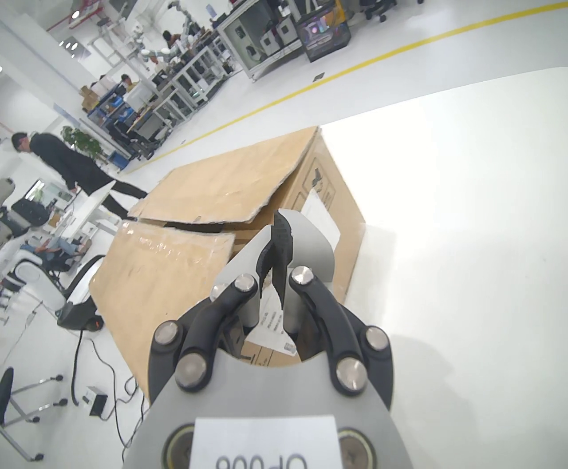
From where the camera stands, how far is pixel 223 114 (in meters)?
3.294

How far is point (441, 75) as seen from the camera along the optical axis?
3.945 feet

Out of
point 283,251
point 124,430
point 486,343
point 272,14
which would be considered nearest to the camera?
point 283,251

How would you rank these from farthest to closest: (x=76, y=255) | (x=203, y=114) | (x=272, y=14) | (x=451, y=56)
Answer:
(x=203, y=114) > (x=76, y=255) > (x=272, y=14) > (x=451, y=56)

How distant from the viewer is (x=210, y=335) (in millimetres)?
67

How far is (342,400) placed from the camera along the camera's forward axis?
5.1 cm

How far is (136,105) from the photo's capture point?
4.594m

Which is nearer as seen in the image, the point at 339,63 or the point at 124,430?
the point at 124,430

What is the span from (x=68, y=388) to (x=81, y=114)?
18.305 feet

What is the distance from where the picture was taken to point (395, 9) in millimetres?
2050

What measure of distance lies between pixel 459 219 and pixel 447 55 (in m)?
1.785

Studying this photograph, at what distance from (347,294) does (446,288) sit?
10.1 cm

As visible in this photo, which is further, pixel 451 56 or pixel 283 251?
pixel 451 56

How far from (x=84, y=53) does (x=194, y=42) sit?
9.041 feet

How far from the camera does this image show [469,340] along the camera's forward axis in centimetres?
17.4

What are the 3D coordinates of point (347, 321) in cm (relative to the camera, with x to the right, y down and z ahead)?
(2.3, 3.1, 7.0)

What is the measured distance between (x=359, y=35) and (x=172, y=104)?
13.484 ft

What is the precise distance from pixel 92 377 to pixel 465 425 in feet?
7.246

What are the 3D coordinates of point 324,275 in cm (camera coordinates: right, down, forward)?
(2.1, 2.2, 9.7)

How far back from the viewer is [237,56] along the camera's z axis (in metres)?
3.110

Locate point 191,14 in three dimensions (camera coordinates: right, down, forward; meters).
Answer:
(-1.864, -4.608, 4.245)

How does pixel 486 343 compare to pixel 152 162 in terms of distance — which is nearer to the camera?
pixel 486 343

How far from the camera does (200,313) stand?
0.073 meters
